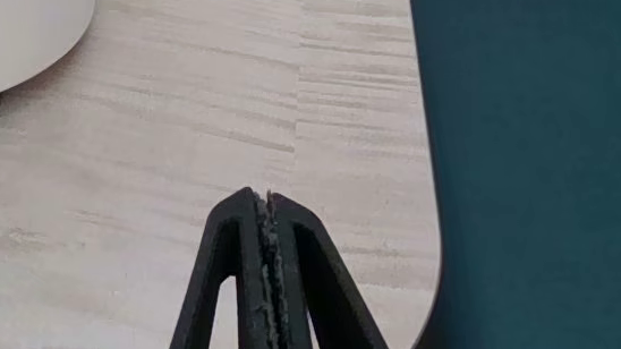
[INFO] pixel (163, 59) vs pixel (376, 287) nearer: pixel (376, 287)
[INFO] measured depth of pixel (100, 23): 43 cm
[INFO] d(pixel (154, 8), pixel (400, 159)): 18 cm
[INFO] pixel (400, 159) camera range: 39 cm
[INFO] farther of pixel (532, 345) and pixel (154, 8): pixel (532, 345)
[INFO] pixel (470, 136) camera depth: 91 cm
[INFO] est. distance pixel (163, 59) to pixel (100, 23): 5 cm
